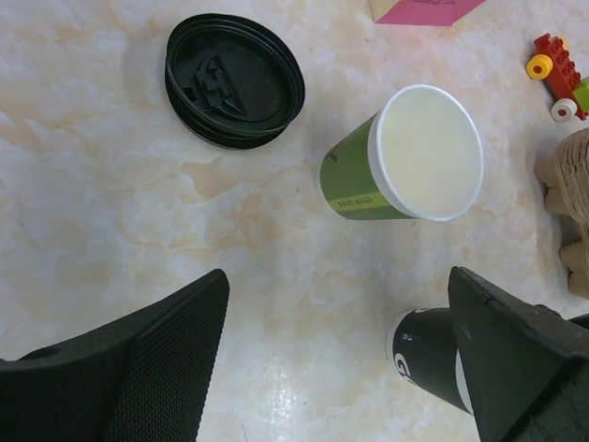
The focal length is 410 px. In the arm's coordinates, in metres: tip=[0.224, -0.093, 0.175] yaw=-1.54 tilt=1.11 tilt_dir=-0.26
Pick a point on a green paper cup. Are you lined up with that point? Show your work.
Green paper cup: at (402, 170)
Spot straight below the gripper: (223, 283)
Error right in the image ≈ 0.082 m
Error up in the image ≈ 0.069 m
Image right, in the arm's axes = (cos(yaw), sin(yaw)) = (cos(-1.54), sin(-1.54)) = (0.031, -1.000)
Image up, in the arm's axes = (-sin(yaw), cos(yaw)) = (1.000, 0.031)
Move = error right × image right + error up × image up = 0.082 × (0.031, -1.000) + 0.069 × (1.000, 0.031) = (0.072, -0.080) m
New position = tip + move = (0.224, -0.093) + (0.072, -0.080) = (0.296, -0.173) m
Distance to move = √(0.072² + (-0.080)²) = 0.108 m
Lined up (within 0.02 m)? 0.108 ≥ 0.02, so no
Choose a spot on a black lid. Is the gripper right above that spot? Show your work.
Black lid: at (233, 72)
Spot straight below the gripper: (223, 283)
Error right in the image ≈ -0.009 m (as if seen from straight overhead; perspective puts the point's pixel right of the landing spot)
Error up in the image ≈ 0.144 m
Image right, in the arm's axes = (cos(yaw), sin(yaw)) = (cos(-1.54), sin(-1.54)) = (0.031, -1.000)
Image up, in the arm's axes = (-sin(yaw), cos(yaw)) = (1.000, 0.031)
Move = error right × image right + error up × image up = -0.009 × (0.031, -1.000) + 0.144 × (1.000, 0.031) = (0.144, 0.013) m
New position = tip + move = (0.224, -0.093) + (0.144, 0.013) = (0.368, -0.080) m
Distance to move = √(0.144² + 0.013²) = 0.145 m
Lined up (within 0.02 m)? 0.145 ≥ 0.02, so no
